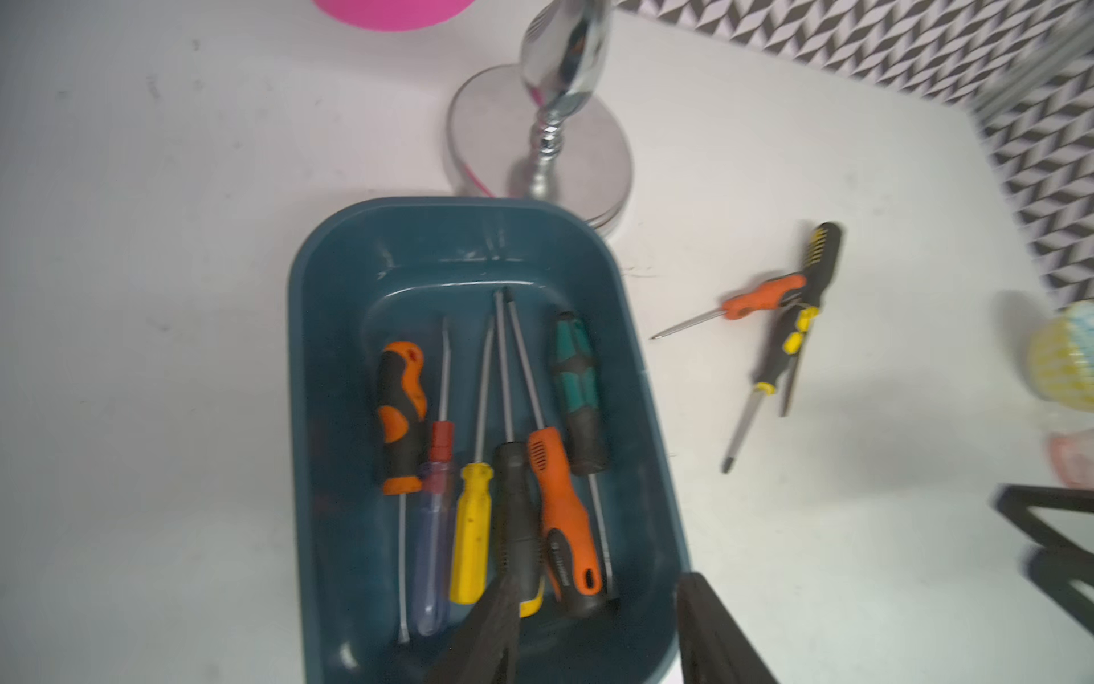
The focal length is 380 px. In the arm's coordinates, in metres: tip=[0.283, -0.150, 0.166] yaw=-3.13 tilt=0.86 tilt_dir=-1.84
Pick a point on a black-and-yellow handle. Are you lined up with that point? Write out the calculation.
Black-and-yellow handle: pixel (518, 515)
Where the gripper would land, going straight down: (507, 544)
Error right in the picture ≈ 0.005 m
Error up in the picture ≈ 0.014 m
Picture right, in the arm's axes = (cos(yaw), sin(yaw)) = (cos(-3.13), sin(-3.13)) = (-1.000, -0.012)
Picture up, in the arm's axes = (-sin(yaw), cos(yaw)) = (0.012, -1.000)
Move = error right × picture right + error up × picture up = 0.005 × (-1.000, -0.012) + 0.014 × (0.012, -1.000) = (-0.005, -0.014) m
Goal = tip + move = (0.283, -0.150) + (-0.005, -0.014) = (0.278, -0.164) m
Distance to move = √((-0.005)² + (-0.014)²) = 0.015 m
Lined up (within 0.02 m)? 0.015 < 0.02, so yes
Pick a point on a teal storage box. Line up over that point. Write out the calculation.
Teal storage box: pixel (302, 355)
Where the gripper would land, going straight down: (507, 544)
Error right in the picture ≈ -0.098 m
Error up in the picture ≈ 0.074 m
Picture right, in the arm's axes = (cos(yaw), sin(yaw)) = (cos(-3.13), sin(-3.13)) = (-1.000, -0.012)
Picture up, in the arm's axes = (-sin(yaw), cos(yaw)) = (0.012, -1.000)
Move = error right × picture right + error up × picture up = -0.098 × (-1.000, -0.012) + 0.074 × (0.012, -1.000) = (0.099, -0.073) m
Goal = tip + move = (0.283, -0.150) + (0.099, -0.073) = (0.382, -0.223) m
Distance to move = √(0.099² + (-0.073)²) = 0.123 m
Lined up before the move (within 0.02 m)? 0.123 ≥ 0.02, so no
